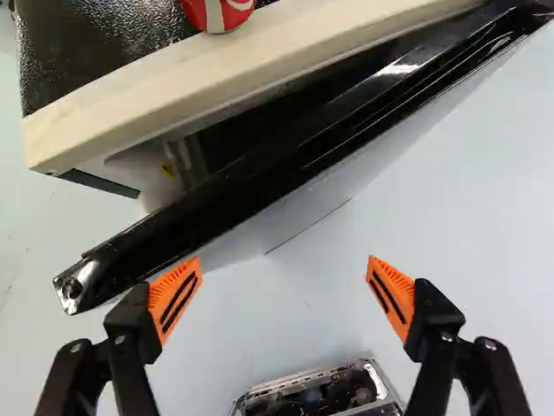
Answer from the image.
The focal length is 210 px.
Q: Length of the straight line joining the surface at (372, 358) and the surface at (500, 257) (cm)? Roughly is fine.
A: 67 centimeters.
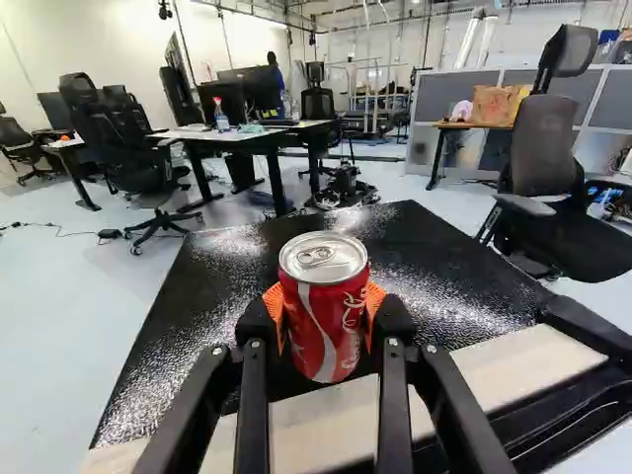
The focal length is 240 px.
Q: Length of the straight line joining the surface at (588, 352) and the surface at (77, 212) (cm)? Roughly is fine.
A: 405 centimeters.
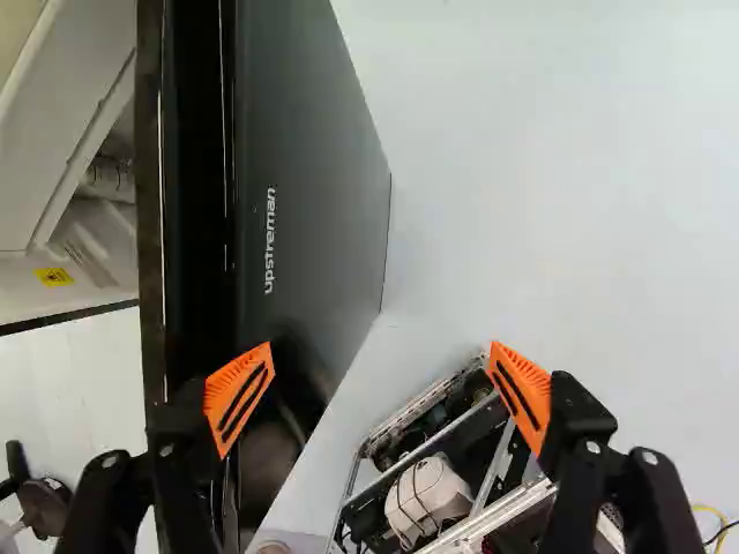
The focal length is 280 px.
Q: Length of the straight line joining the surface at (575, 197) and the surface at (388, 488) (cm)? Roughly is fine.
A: 95 centimeters.
